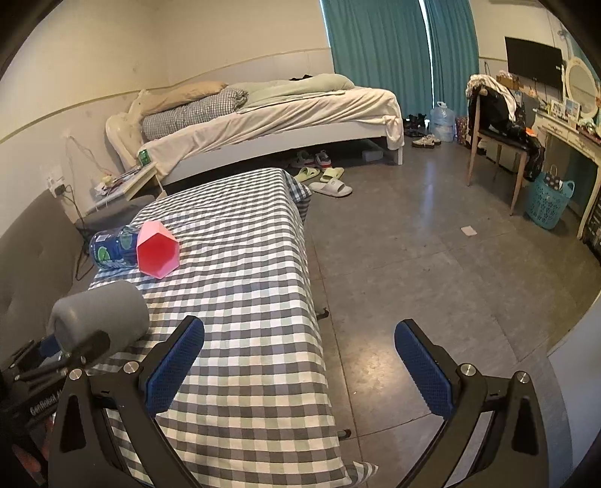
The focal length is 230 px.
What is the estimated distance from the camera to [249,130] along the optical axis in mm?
1382

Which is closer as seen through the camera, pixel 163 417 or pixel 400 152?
pixel 163 417

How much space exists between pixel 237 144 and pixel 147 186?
68.1 centimetres

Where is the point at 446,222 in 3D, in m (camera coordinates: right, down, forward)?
(0.767, -0.158, 1.047)

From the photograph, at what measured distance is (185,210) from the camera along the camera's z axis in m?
0.43

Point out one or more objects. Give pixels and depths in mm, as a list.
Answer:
- bed (262, 124): 1367 mm

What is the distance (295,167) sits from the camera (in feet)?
5.86

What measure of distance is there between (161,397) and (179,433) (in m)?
0.13

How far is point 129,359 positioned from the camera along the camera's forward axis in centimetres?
18.7

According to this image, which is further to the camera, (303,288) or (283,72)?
(283,72)

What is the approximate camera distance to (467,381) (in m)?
0.05

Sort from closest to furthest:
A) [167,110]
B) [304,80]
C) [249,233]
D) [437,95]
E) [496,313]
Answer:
[249,233] → [496,313] → [167,110] → [304,80] → [437,95]

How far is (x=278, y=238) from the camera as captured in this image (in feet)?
0.99

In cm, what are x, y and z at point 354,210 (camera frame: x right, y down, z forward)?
(29.5, -23.1, 123.9)

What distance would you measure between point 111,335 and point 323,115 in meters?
1.60

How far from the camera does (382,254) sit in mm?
959

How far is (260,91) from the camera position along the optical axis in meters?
1.69

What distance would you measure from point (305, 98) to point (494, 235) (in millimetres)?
1482
